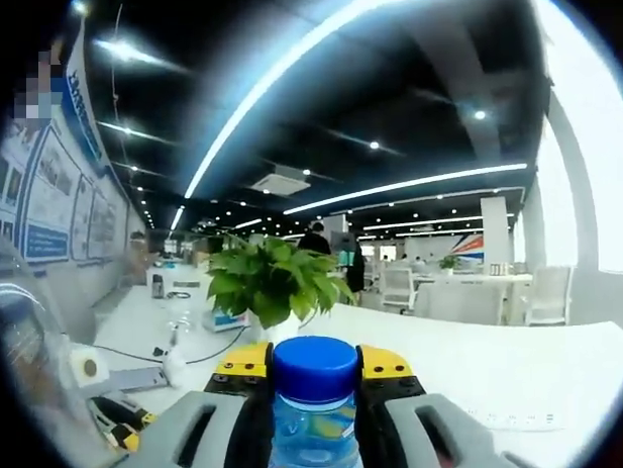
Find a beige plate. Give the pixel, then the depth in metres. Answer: The camera can't see the beige plate from here.
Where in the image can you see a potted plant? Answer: (271, 280)
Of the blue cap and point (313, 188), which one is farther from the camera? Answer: I'd go with point (313, 188).
